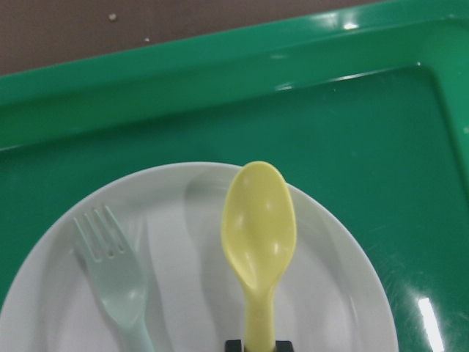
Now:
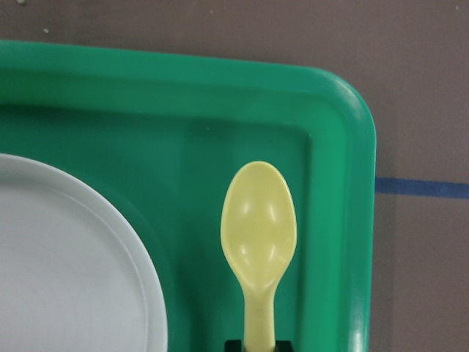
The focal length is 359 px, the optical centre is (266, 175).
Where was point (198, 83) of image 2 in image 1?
[333, 39]
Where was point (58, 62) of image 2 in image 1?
[194, 57]
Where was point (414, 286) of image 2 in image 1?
out of view
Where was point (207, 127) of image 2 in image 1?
[333, 90]
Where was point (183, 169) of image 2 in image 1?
[324, 137]
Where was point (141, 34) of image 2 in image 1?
[237, 22]
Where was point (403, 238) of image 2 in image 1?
out of view
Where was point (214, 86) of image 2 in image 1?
[346, 39]
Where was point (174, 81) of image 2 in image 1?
[309, 43]
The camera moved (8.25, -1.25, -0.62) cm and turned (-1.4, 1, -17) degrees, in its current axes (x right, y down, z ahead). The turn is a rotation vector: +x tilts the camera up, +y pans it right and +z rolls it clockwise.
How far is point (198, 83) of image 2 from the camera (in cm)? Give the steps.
Same point in image 1: (333, 39)
Lens distortion: small
Corrected for the turn = (333, 39) rotated by (1.4, -1, 17) degrees = (365, 54)
Parallax in x = 365 - 198 = 167 px
Pixels from centre = 365 - 266 = 99 px
Depth = (focal length * move right - pixels from centre * move ahead) / parallax = (359 * 8.25 - 99 * (-0.62)) / 167 = (2961.75 - (-61.38)) / 167 = 3023.13 / 167 = 18.1 cm
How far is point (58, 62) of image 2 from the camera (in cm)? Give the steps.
Same point in image 1: (194, 57)
Lens distortion: small
Corrected for the turn = (194, 57) rotated by (1.4, -1, 17) degrees = (226, 30)
Parallax in x = 226 - 58 = 168 px
Pixels from centre = 226 - 266 = -40 px
Depth = (focal length * move right - pixels from centre * move ahead) / parallax = (359 * 8.25 - (-40) * (-0.62)) / 168 = (2961.75 - 24.8) / 168 = 2936.95 / 168 = 17.5 cm
